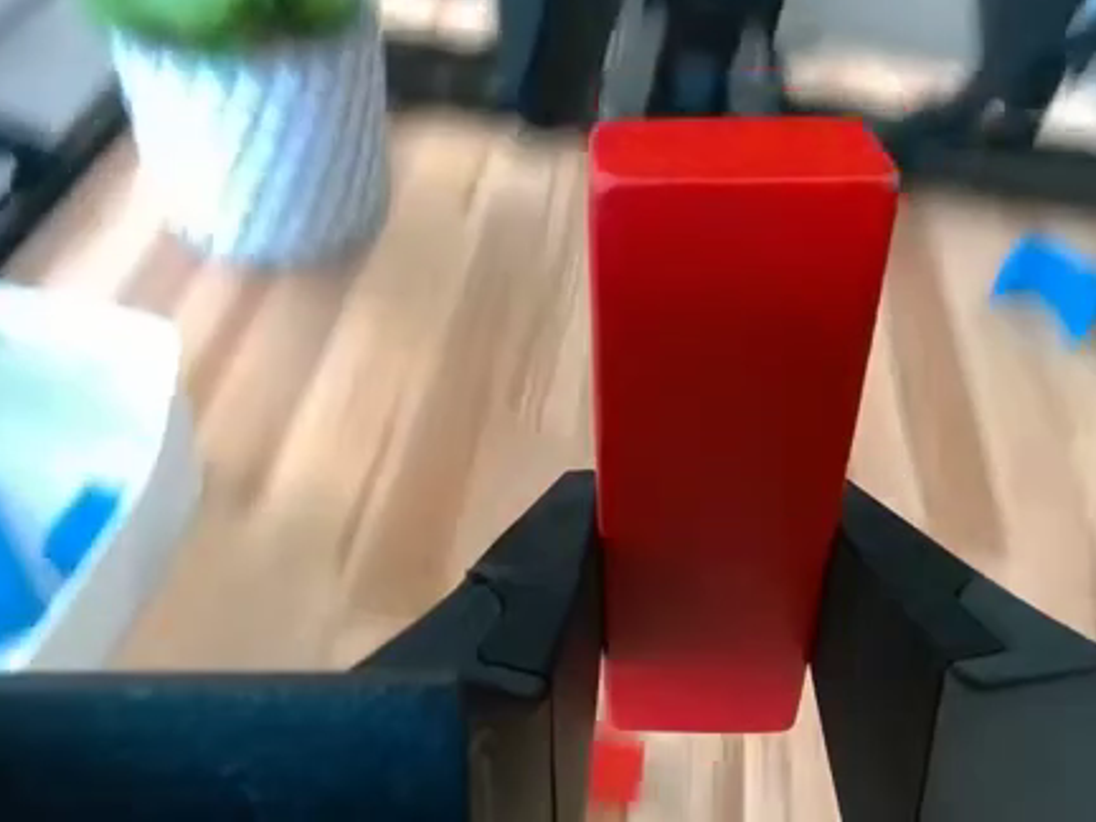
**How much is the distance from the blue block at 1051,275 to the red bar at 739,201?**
About 527 mm

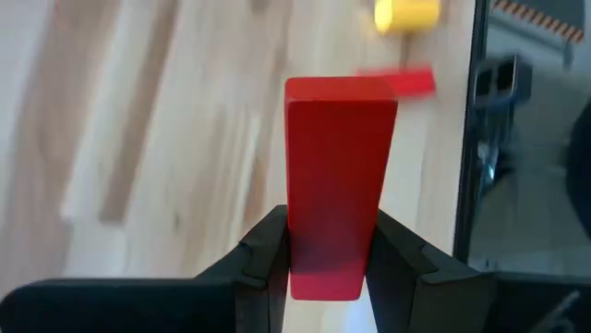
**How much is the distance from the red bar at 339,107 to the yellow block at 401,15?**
About 284 mm

